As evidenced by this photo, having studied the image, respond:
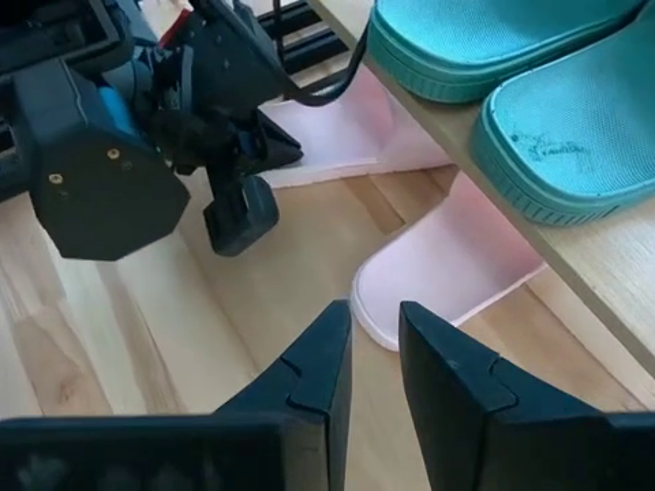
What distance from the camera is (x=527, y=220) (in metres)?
0.216

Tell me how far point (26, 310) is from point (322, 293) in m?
0.228

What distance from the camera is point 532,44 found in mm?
232

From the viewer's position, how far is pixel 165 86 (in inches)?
10.58

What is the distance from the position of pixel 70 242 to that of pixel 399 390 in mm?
230

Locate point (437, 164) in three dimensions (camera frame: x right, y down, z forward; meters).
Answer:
(0.099, -0.073, 0.397)

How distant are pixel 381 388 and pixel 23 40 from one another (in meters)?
0.285

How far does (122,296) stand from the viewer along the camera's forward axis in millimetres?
353

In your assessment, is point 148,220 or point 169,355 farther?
point 169,355

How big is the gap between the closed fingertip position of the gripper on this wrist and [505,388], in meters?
0.045

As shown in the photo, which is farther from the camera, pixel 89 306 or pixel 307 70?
pixel 307 70

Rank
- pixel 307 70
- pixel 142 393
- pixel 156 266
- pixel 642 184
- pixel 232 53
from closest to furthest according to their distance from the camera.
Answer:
pixel 642 184 → pixel 232 53 → pixel 142 393 → pixel 156 266 → pixel 307 70

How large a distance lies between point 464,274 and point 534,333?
0.072 metres

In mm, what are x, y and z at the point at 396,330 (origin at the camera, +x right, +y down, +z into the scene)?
(49, 60, 311)

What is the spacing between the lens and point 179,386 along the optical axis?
0.322 meters

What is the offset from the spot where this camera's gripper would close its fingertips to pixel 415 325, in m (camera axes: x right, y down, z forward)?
(0.004, -0.001, -0.015)

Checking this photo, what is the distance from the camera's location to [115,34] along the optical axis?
0.674 feet

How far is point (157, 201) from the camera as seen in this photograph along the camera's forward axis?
212 mm

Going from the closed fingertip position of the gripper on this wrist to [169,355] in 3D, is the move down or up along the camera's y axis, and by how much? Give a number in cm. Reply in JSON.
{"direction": "down", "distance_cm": 6.3}

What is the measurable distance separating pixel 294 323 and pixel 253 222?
99 millimetres

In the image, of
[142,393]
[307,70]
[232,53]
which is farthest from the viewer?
[307,70]

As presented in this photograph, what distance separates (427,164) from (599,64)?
176 mm

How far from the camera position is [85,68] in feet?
0.665

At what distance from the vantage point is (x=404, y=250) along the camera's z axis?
1.117 ft

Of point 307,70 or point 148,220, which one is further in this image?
point 307,70

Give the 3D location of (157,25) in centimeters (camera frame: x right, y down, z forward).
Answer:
(-18.3, -23.8, 48.6)

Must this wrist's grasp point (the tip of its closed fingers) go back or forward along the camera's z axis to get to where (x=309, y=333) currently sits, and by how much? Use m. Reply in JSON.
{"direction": "back", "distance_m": 0.023}
